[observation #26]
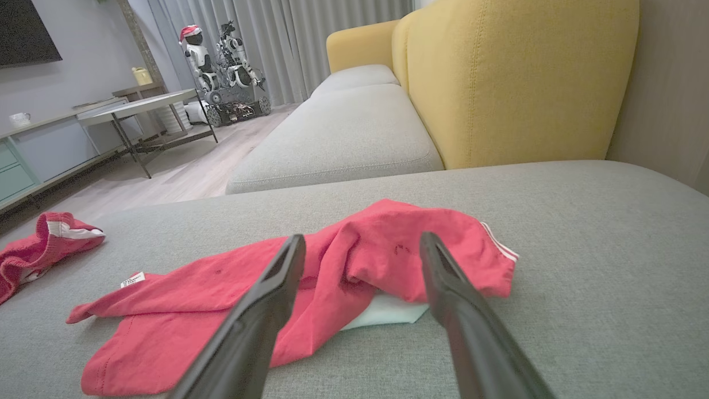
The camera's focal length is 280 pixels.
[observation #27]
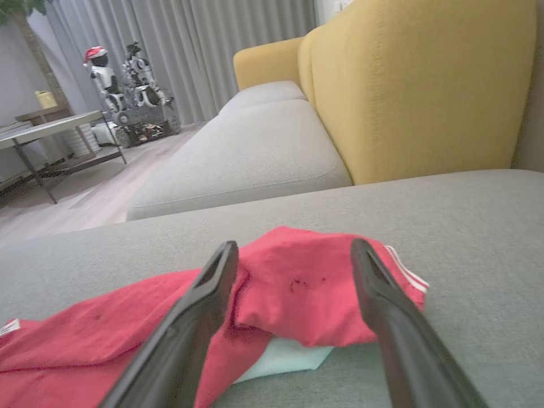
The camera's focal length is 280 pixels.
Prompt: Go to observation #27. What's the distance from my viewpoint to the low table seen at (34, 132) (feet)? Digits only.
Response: 6.0

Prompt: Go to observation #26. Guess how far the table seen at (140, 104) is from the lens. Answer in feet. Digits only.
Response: 6.4

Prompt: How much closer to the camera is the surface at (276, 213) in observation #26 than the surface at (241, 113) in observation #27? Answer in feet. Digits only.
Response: 3.2

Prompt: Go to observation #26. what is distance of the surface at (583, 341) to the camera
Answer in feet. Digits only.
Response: 0.6

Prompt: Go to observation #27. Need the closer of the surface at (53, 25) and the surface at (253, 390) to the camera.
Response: surface at (253, 390)

